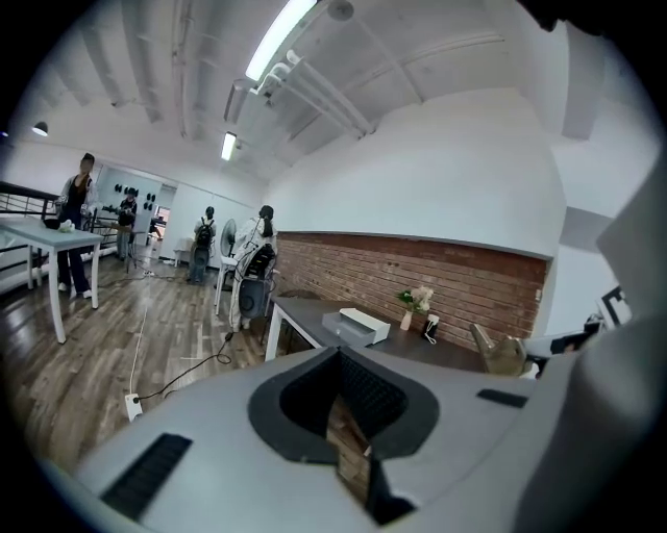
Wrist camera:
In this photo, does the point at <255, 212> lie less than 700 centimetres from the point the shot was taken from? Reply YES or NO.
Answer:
YES
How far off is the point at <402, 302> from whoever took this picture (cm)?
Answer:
Approximately 117.1 centimetres
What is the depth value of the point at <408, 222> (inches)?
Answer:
Approximately 44.1 inches
